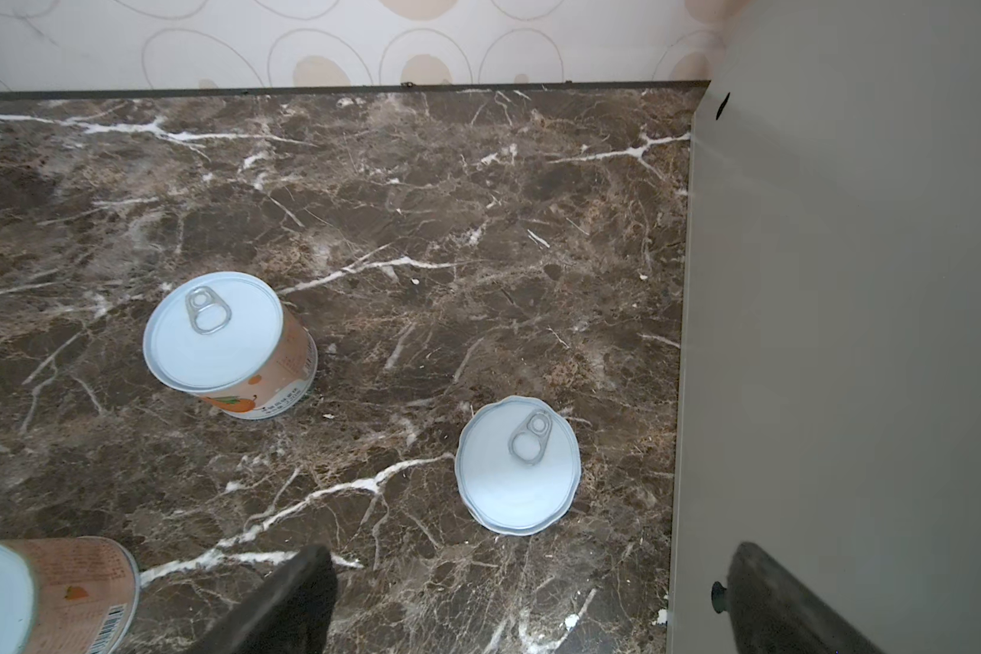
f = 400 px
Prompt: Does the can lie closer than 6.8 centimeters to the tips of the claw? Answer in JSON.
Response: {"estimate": false}

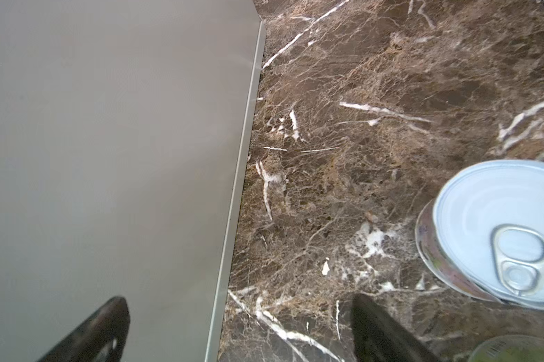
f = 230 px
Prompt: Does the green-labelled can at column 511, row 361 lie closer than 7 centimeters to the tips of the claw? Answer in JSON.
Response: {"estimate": false}

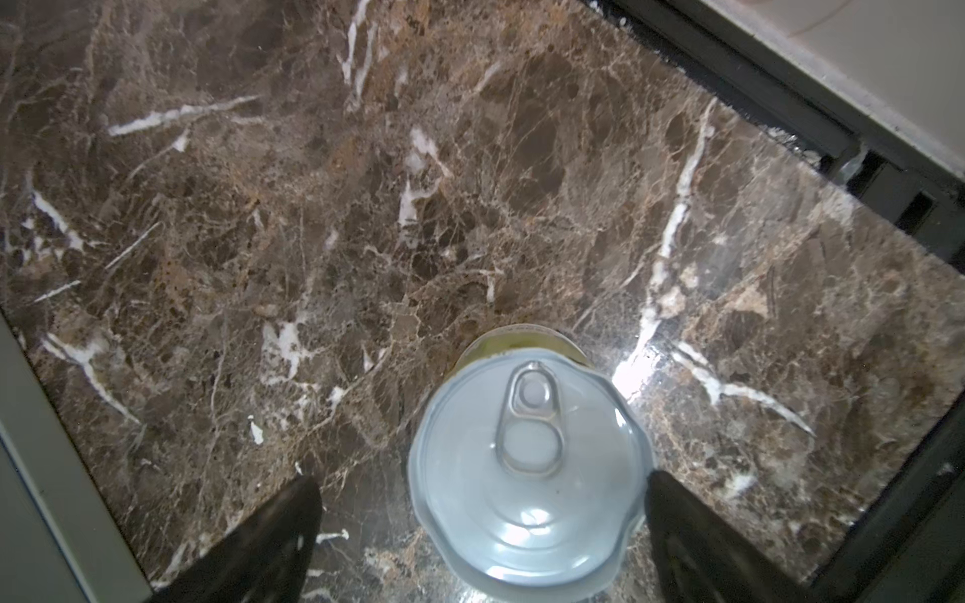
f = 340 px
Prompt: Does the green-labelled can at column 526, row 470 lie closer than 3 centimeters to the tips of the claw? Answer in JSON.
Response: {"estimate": true}

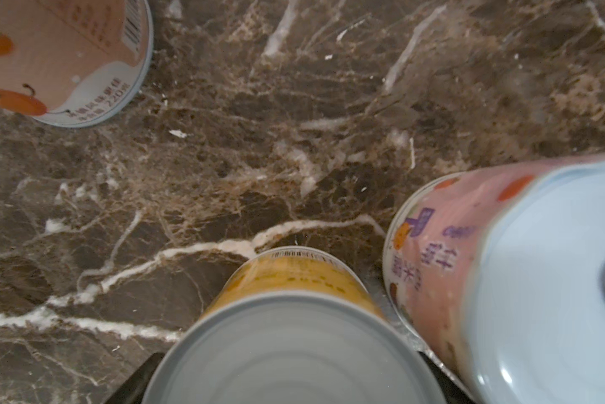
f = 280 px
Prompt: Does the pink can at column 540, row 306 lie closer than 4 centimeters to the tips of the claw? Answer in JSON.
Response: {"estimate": false}

